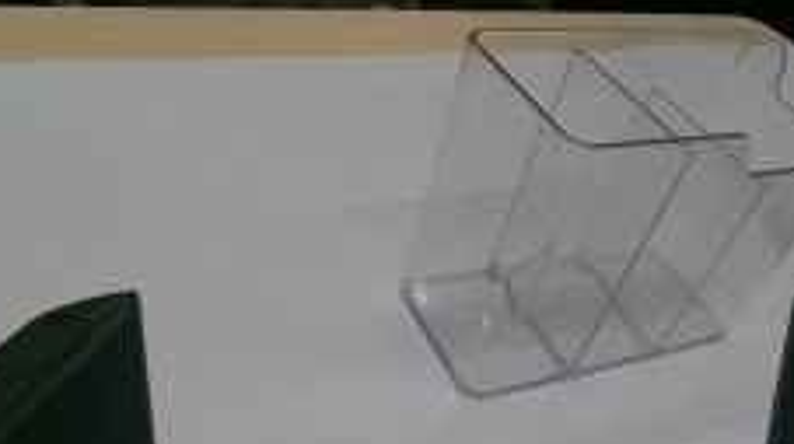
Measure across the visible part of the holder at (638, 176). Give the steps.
Physical size ≈ 11.4 cm
Edges: (627, 33), (627, 361)
Apparent size = 361 - 33 = 328 px
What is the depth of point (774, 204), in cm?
24.5
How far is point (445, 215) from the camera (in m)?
0.25
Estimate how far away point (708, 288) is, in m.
0.27
